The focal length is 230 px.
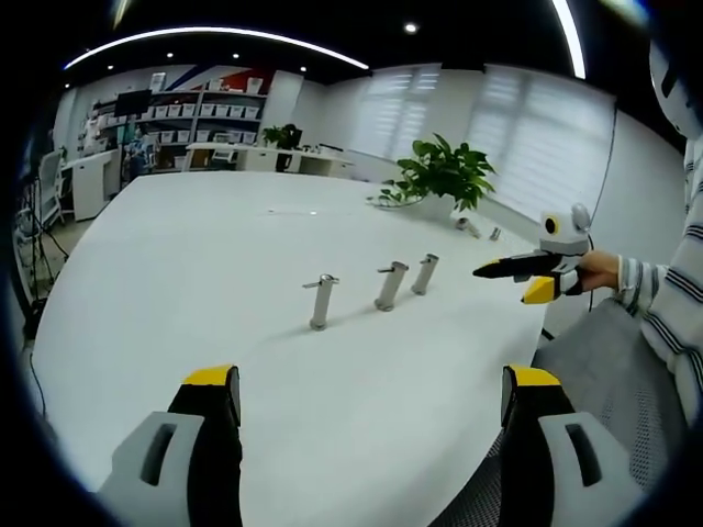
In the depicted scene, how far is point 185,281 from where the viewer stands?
0.228m

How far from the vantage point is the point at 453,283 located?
43.9cm

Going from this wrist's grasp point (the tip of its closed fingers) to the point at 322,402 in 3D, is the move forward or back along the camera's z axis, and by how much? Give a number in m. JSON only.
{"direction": "forward", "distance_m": 0.051}

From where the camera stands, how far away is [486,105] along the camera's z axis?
2.005m

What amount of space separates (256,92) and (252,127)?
0.805m

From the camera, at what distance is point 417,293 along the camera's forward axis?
14.41 inches

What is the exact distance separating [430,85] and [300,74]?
316.9cm

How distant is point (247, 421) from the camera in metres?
0.129

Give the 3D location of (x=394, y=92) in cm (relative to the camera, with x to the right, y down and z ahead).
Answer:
(43.6, -285.0, 296.3)

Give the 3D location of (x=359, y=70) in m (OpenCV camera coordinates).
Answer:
(-0.161, -3.895, 3.346)

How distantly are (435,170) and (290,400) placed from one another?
2.830 ft

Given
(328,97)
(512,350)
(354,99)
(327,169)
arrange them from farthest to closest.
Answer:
(328,97) → (354,99) → (327,169) → (512,350)

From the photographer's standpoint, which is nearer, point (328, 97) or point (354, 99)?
point (354, 99)

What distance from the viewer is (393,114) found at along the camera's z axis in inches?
119.99

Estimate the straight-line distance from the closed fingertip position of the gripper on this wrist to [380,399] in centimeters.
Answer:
9.0

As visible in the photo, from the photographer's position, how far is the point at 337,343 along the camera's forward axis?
231 millimetres

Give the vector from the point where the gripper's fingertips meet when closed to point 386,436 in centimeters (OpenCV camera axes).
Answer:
(1.1, 7.6, 3.6)

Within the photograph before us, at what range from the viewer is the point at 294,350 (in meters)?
0.206

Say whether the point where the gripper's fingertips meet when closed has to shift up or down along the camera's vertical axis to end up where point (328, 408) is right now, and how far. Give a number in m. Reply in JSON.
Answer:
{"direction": "down", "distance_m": 0.055}

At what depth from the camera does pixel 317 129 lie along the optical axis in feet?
14.885

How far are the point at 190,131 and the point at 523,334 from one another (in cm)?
523.4

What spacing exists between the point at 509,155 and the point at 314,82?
4650 millimetres

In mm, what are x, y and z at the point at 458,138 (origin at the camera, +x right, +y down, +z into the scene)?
(1111, -1593, 2379)

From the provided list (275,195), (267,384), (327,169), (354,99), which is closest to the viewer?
(267,384)

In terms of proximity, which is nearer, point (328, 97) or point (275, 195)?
point (275, 195)

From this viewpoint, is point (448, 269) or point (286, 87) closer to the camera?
point (448, 269)

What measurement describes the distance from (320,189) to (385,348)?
2.506 ft
